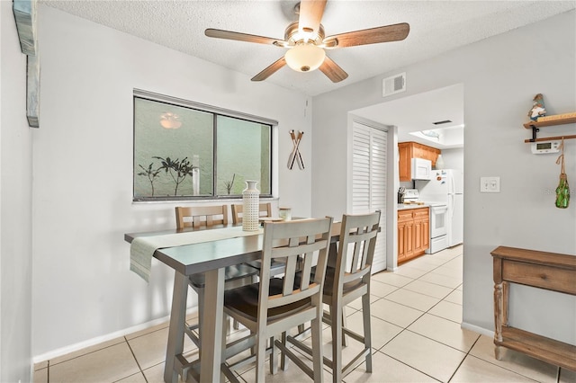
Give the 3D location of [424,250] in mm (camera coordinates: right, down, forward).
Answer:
(2443, 1056, 4859)

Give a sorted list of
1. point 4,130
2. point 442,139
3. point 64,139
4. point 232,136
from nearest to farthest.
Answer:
1. point 4,130
2. point 64,139
3. point 232,136
4. point 442,139

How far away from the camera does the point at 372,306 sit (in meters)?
2.80

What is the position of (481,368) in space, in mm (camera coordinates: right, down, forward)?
(1320, 1203, 1846)

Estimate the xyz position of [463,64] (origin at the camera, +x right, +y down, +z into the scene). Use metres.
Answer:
(1.59, -1.15, 2.45)

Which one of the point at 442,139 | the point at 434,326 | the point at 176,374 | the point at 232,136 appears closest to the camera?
the point at 176,374

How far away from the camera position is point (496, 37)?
2270 millimetres

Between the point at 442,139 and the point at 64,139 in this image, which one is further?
the point at 442,139

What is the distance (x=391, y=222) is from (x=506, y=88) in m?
2.14

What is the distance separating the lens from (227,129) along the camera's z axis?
10.0 feet

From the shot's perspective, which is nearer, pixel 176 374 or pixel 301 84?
pixel 176 374

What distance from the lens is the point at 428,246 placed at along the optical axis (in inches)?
193

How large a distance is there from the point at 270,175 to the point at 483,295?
2454 mm

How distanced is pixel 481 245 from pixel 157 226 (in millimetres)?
2839

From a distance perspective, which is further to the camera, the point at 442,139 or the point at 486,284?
the point at 442,139

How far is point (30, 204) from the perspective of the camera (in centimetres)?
165

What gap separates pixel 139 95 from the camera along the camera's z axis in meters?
2.39

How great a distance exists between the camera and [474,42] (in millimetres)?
2383

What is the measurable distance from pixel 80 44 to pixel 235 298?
220 centimetres

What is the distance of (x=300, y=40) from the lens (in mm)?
1815

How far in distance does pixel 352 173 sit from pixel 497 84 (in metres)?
1.66

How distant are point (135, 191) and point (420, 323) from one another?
283 cm

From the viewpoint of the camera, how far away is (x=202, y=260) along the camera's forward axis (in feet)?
3.87
